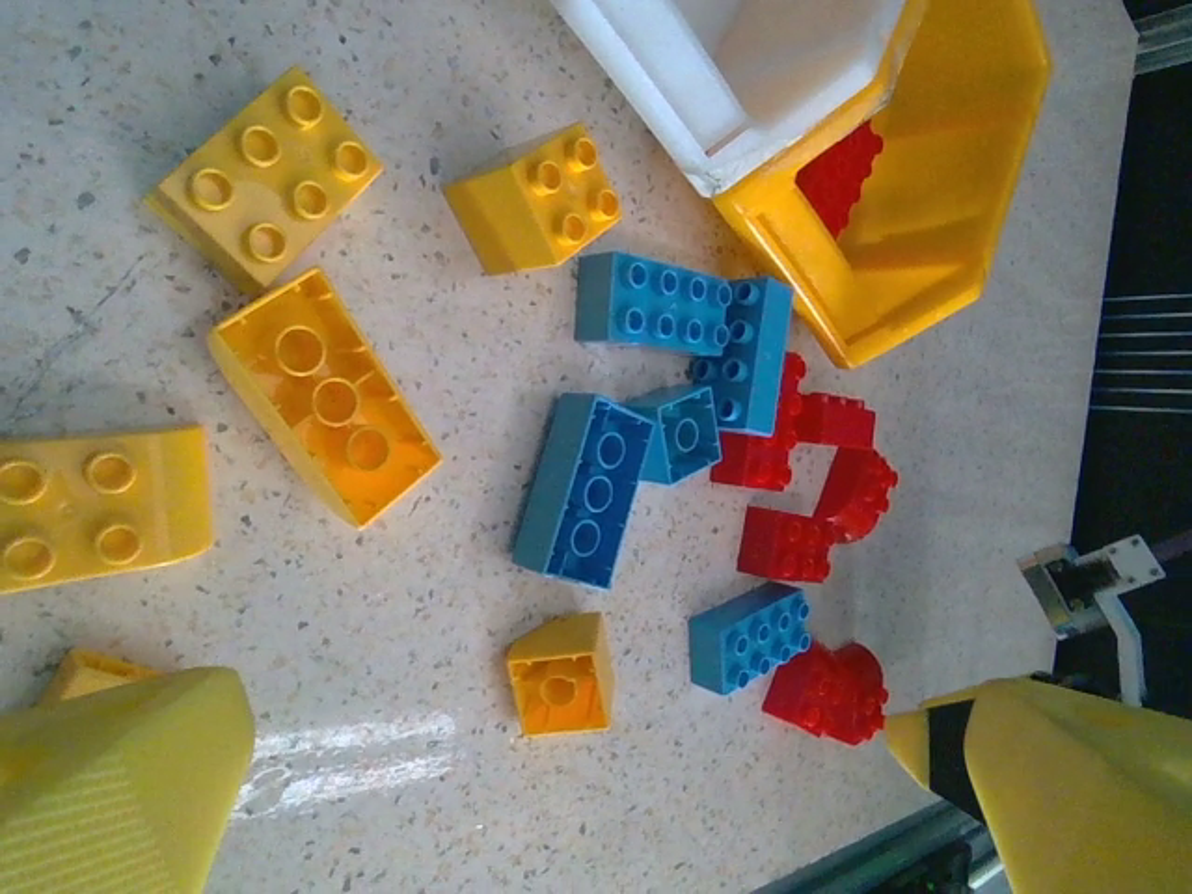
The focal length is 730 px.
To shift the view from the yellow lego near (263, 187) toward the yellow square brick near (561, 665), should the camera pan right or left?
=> Right
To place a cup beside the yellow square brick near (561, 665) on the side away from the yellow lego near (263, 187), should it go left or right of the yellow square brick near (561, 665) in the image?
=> Right
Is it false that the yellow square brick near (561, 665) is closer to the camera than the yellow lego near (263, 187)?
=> Yes
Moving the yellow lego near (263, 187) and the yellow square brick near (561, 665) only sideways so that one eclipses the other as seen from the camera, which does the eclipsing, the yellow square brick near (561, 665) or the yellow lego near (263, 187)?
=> The yellow lego
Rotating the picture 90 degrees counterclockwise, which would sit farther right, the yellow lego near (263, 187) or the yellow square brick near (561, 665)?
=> The yellow square brick
